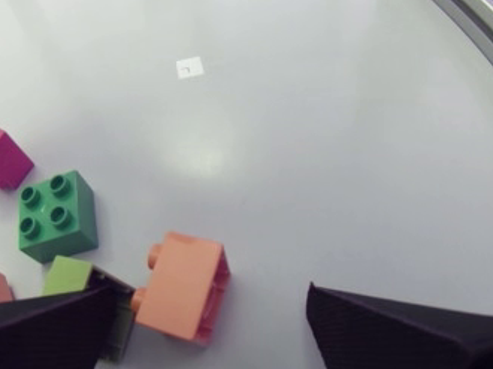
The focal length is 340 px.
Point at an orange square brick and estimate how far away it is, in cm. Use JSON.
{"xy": [175, 305], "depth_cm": 9.8}
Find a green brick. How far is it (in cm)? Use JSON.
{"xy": [56, 200], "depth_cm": 13.7}
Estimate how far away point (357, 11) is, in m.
0.207
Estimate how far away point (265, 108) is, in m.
0.169
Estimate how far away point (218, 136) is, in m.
0.164
